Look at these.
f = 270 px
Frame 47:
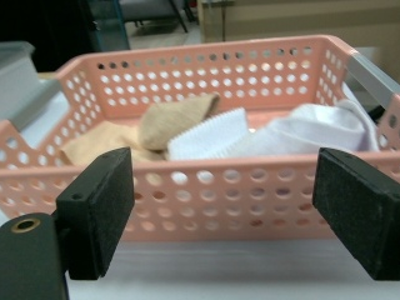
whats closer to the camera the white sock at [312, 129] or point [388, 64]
the white sock at [312, 129]
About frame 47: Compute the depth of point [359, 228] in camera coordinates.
7.5 centimeters
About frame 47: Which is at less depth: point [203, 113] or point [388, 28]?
point [203, 113]
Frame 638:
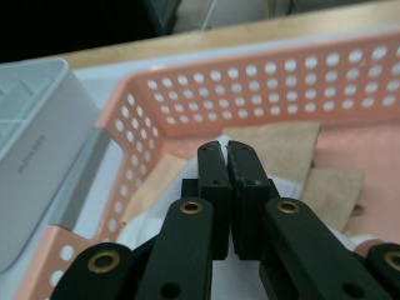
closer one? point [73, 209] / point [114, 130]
point [73, 209]
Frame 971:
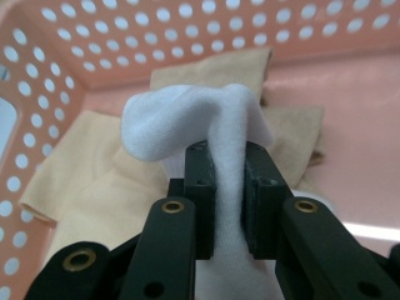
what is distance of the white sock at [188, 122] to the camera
9.6 centimeters
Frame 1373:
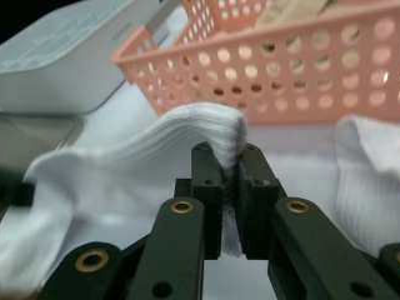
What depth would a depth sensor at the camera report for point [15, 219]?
21.1 centimeters
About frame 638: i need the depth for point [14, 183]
25.0 centimeters
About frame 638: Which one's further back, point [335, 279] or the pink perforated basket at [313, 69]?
the pink perforated basket at [313, 69]
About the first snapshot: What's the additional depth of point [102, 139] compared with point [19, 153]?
7.8 centimeters
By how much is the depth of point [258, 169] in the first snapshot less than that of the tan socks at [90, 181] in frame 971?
2.5 centimeters
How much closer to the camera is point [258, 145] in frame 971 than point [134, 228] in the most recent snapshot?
8.0 centimeters
